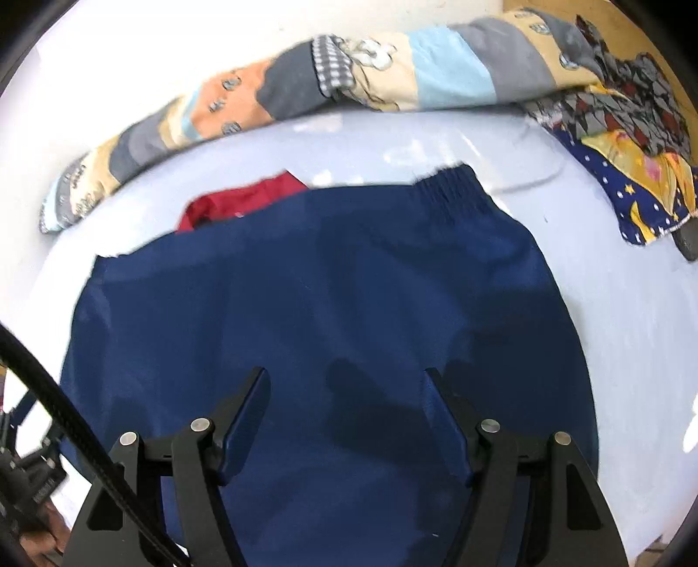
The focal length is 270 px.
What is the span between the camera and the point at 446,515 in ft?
0.354

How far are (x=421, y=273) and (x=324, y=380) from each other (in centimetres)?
9.6

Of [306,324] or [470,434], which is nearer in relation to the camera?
[470,434]

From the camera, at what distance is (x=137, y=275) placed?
251 mm

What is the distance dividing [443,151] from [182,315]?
1.116ft

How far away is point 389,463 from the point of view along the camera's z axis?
5.28 inches

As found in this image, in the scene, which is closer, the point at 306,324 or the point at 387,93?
the point at 306,324

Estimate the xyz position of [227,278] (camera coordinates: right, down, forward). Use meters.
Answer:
(-0.099, -0.018, 0.211)

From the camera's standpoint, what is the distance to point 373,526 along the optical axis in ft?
0.379

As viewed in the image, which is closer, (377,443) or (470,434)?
(470,434)

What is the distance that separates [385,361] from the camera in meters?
0.161

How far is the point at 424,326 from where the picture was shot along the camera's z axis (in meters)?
0.164

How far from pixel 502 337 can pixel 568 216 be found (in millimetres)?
195

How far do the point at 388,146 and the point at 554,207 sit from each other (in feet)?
0.730

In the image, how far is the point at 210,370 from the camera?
0.175m

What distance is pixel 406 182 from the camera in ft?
0.867

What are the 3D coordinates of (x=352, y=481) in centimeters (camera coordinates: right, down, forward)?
(0.4, 10.6, 13.2)

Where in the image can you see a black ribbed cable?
[65, 418]
